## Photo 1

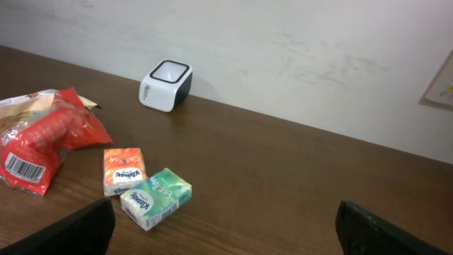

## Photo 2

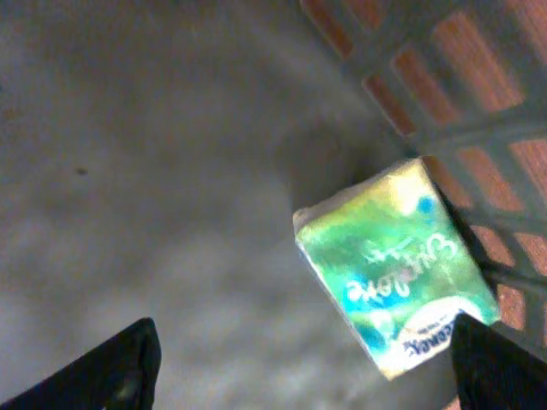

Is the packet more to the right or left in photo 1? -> left
